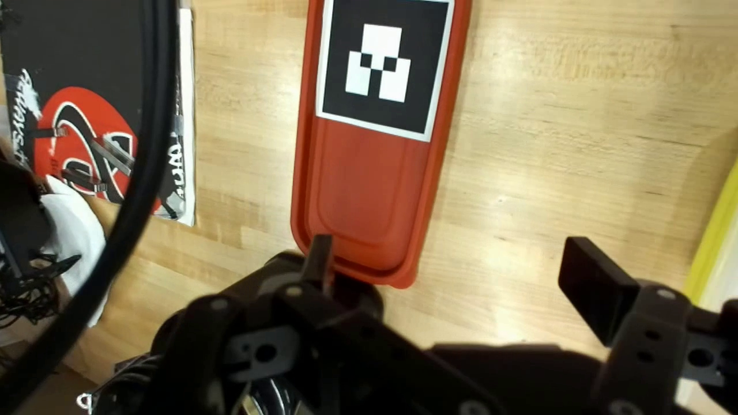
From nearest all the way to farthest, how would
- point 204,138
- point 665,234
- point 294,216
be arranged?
point 665,234
point 294,216
point 204,138

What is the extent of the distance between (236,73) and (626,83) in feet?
0.94

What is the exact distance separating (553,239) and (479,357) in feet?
0.69

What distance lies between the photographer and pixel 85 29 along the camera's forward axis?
1.371 feet

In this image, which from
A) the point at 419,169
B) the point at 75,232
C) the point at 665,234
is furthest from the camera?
the point at 75,232

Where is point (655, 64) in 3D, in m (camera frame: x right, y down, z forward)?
(0.158, -0.080, 0.234)

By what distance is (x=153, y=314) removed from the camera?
1.603ft

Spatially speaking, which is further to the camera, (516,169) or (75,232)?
(75,232)

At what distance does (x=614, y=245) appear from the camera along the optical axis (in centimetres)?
26.4

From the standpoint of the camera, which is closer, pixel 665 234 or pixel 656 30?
pixel 656 30

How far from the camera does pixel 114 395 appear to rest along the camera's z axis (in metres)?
0.23

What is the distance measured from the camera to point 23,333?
0.62 metres

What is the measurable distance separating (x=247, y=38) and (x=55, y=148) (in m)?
0.30

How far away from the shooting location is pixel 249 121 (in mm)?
365

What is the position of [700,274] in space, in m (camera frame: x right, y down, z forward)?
(0.185, 0.037, 0.237)

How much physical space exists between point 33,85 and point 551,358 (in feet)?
1.94

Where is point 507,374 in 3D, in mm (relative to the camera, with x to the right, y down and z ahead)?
(28, 35, 88)

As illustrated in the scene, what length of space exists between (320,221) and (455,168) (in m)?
0.12

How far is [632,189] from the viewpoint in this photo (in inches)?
9.96

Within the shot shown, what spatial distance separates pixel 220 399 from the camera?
3.22 inches

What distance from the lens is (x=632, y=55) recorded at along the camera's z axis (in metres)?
0.24

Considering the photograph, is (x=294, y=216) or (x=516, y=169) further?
(x=294, y=216)

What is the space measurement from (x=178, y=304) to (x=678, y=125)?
47.0 cm
